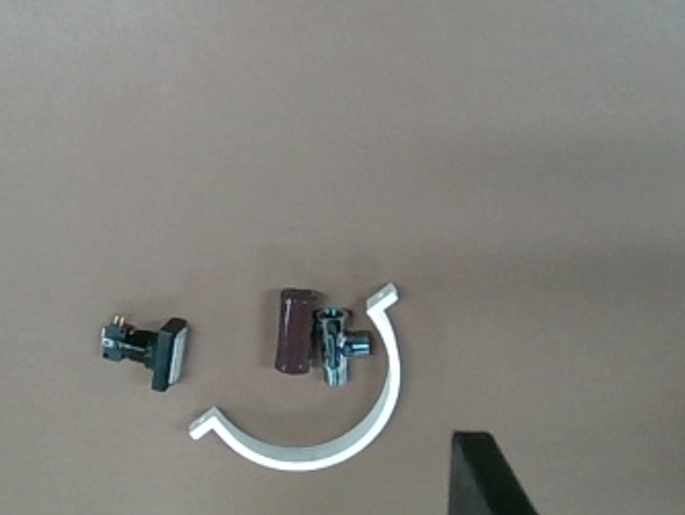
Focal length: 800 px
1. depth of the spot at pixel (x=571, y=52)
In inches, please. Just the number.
23.5
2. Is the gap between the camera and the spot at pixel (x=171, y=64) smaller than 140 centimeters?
Yes
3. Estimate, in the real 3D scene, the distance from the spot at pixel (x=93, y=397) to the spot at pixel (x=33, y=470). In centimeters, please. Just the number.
8.5
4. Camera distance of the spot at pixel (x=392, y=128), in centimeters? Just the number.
60.3
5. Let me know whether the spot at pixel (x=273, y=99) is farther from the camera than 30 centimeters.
Yes
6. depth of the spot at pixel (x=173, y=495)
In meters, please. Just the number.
0.671
